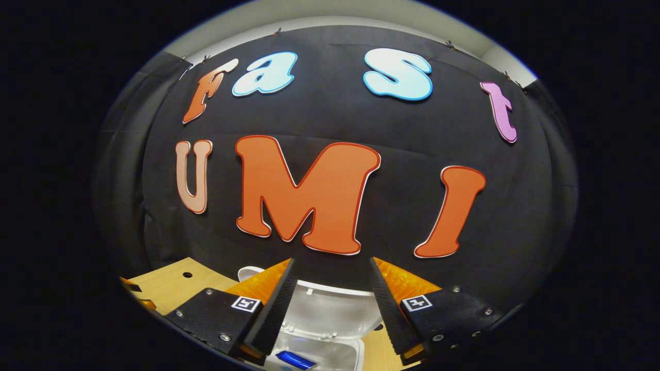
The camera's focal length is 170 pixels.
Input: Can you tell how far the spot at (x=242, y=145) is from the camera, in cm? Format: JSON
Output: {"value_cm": 38.9}
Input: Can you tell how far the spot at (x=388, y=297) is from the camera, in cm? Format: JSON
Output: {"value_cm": 7.8}
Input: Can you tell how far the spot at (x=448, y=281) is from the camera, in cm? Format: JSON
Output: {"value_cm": 39.3}
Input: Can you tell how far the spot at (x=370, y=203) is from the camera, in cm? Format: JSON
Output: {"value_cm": 37.4}
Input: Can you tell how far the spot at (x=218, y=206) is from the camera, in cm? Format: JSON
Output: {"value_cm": 45.2}
